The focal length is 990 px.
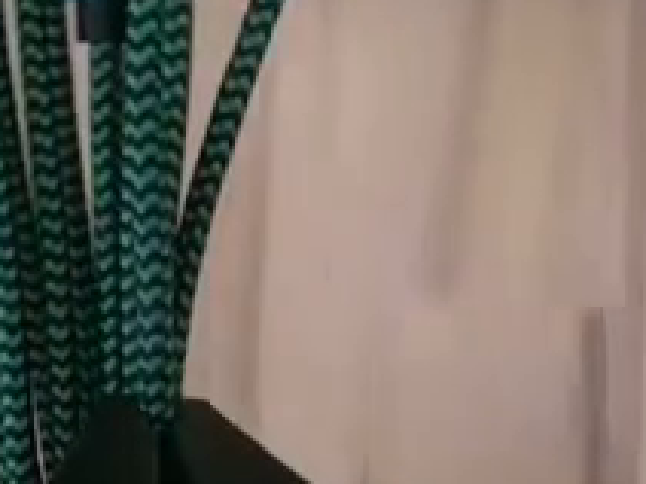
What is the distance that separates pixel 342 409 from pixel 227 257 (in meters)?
0.038

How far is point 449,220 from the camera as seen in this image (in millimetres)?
204

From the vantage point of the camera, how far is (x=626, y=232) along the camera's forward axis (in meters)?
0.204

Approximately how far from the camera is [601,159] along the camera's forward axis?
206mm

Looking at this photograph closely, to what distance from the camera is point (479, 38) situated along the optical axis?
21.0 centimetres

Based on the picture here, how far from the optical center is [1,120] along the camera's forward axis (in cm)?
10.0

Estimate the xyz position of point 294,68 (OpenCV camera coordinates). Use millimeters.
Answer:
(-7, -36, 209)

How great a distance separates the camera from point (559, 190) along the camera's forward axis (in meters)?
0.205

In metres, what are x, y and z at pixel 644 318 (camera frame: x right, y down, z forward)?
(0.057, 0.014, 0.202)

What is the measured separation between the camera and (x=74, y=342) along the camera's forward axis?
0.100 meters

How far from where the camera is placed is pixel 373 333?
20.0 centimetres

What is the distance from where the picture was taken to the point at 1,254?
9.9 cm

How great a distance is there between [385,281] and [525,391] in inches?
1.28

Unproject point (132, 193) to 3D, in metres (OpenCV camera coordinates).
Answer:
(-0.019, -0.005, 0.096)
